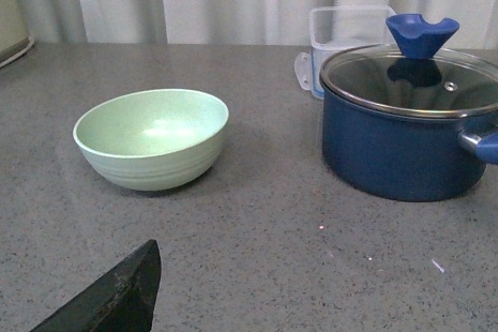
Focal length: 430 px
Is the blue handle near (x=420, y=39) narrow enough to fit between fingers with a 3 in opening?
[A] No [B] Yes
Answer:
[B]
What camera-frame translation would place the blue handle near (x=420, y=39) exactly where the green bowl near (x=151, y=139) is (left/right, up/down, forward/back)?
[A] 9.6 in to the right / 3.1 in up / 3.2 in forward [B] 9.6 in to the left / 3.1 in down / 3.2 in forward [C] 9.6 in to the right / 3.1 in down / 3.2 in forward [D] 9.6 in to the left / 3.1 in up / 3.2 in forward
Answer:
[B]
